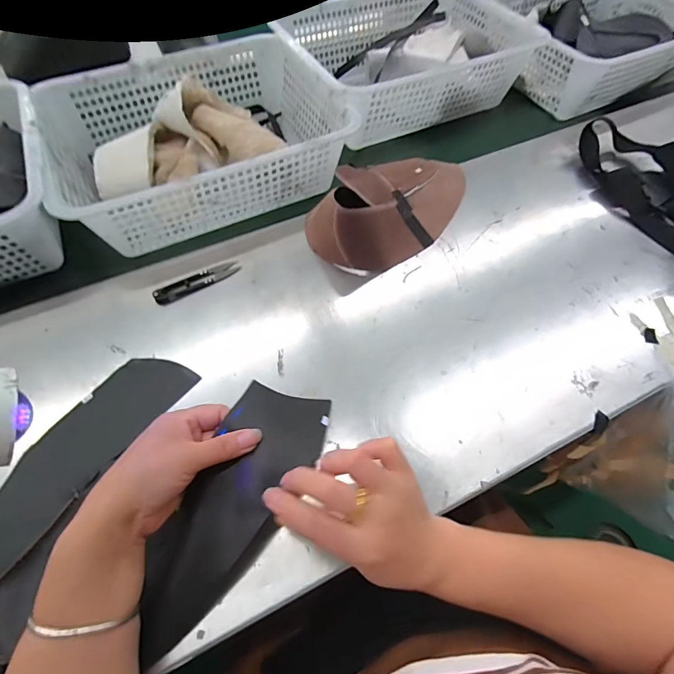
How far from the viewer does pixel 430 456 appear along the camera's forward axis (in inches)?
14.52

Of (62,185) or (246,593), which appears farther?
(62,185)

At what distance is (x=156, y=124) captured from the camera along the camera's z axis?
0.607m

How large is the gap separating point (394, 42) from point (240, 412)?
754mm

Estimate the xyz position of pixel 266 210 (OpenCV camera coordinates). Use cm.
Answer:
(-10.3, -18.4, 57.0)

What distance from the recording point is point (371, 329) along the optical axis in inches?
17.14

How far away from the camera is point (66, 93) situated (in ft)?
1.854

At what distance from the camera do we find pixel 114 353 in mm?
420

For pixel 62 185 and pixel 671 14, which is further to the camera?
pixel 671 14

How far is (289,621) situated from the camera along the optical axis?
1.457 ft

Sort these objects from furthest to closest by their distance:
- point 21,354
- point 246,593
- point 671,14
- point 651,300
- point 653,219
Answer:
point 671,14
point 653,219
point 651,300
point 21,354
point 246,593

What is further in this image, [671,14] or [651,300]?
[671,14]

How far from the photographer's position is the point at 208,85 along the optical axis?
63.8 cm

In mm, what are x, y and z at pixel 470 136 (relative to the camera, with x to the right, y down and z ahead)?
(253, -379, 739)

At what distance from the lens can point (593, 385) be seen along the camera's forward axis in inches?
16.02

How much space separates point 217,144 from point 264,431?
0.483 m

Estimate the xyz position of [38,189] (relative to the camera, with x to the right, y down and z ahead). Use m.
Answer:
(-0.333, -0.165, 0.436)

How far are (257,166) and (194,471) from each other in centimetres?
36.9

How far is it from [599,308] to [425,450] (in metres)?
0.279

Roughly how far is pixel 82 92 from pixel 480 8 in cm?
71.3

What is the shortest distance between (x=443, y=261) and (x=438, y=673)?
0.399 meters

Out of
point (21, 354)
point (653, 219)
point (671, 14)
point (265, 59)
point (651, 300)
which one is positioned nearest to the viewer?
point (21, 354)

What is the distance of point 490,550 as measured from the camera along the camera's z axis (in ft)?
0.984
